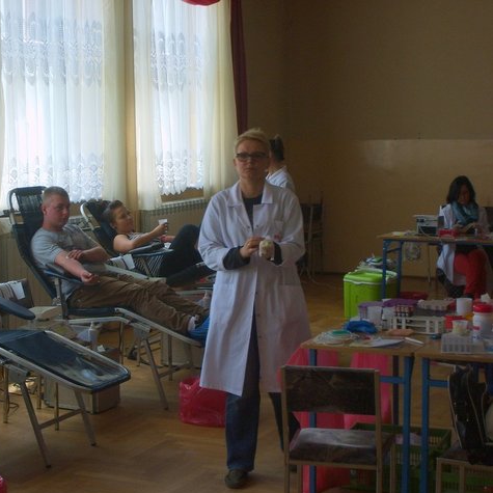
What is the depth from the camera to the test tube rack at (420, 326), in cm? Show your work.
Edge pixels: (389, 325), (444, 326)
True size parallel to the image plane: about 25.8 cm
Apparent size = sqrt((444 - 389)^2 + (326 - 325)^2) = 55 px
Focal length: about 1190 px
Depth = focal length * true size / apparent size = 1190 * 25.8 / 55 = 558.2 cm
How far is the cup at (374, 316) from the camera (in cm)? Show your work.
Edge pixels: (376, 305), (376, 327)
True size parallel to the image plane: about 10.5 cm
Apparent size = 327 - 305 = 22 px
Depth = focal length * true size / apparent size = 1190 * 10.5 / 22 = 568.0 cm
